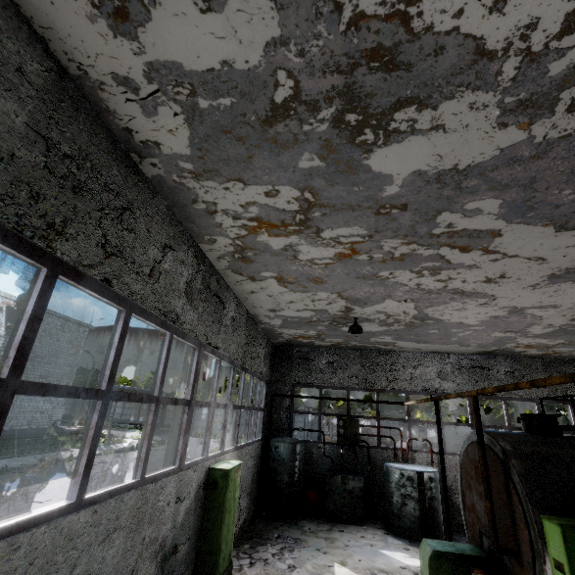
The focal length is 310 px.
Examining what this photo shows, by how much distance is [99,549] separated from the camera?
12.5 feet

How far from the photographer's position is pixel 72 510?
344cm

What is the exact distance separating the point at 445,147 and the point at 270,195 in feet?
7.95

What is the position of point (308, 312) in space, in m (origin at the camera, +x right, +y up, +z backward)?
(0.68, -0.84, -10.39)

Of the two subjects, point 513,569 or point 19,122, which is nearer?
point 19,122

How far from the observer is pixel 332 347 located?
15301 mm

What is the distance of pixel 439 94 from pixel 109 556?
21.9 feet

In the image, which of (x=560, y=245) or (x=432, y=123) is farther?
(x=560, y=245)

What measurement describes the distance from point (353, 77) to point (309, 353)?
1348 centimetres

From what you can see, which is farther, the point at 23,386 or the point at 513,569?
the point at 513,569

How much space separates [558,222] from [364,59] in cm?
431

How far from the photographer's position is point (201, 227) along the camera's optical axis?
19.3ft

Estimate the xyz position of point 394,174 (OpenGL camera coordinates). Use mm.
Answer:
(1455, 1536, -4292)

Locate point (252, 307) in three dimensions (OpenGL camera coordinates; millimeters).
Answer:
(-1151, -638, -10207)

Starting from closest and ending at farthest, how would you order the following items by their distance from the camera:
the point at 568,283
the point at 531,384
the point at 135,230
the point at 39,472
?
the point at 135,230 < the point at 531,384 < the point at 568,283 < the point at 39,472

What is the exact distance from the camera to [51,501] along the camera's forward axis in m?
12.3

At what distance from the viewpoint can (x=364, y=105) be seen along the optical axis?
337cm

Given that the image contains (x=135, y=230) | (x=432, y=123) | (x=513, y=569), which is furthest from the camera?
(x=513, y=569)

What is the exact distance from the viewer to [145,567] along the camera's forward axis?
478cm

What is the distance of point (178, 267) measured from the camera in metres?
5.69

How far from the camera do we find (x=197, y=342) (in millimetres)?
6648

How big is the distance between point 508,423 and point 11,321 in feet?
115

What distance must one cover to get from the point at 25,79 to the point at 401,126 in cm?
372
